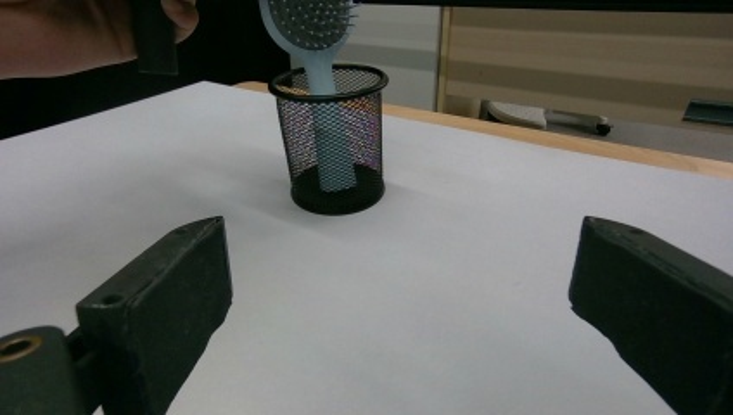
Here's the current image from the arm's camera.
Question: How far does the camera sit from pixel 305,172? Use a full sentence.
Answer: Along the camera's viewing axis, pixel 305,172 is 29.2 cm out.

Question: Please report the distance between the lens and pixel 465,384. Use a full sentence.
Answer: From where the picture was taken, pixel 465,384 is about 18.1 cm away.

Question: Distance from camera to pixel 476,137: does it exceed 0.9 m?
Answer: No.

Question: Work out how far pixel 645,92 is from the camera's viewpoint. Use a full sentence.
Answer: From the viewpoint of this photo, pixel 645,92 is 118.1 cm away.

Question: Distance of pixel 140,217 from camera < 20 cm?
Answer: No.

